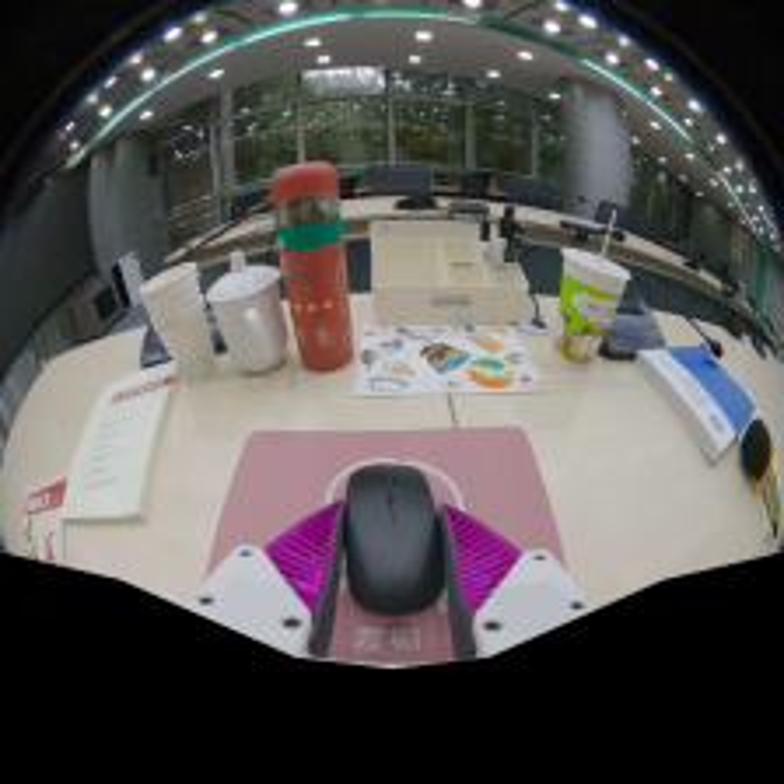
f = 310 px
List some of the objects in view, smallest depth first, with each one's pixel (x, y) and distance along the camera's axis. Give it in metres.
red bottle: [306, 197], 0.224 m
pink mouse pad: [491, 474], 0.234 m
white paper cup: [159, 285], 0.248 m
green drink cup: [593, 288], 0.266 m
white paper cup: [183, 295], 0.270 m
white lidded mug: [246, 302], 0.276 m
white paper cup: [194, 309], 0.291 m
white paper cup: [190, 344], 0.308 m
sticker sheet: [393, 358], 0.357 m
beige storage box: [421, 271], 0.417 m

